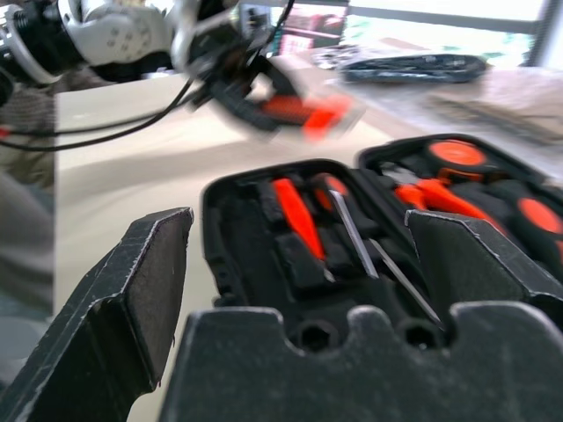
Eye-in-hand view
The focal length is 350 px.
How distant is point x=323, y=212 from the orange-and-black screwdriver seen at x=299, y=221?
29 mm
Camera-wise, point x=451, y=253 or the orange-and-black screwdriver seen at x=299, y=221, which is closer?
point x=451, y=253
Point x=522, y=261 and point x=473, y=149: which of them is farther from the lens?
point x=473, y=149
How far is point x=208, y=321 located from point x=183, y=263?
45 mm
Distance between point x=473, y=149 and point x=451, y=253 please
305 mm
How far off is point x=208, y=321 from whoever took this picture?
51 mm
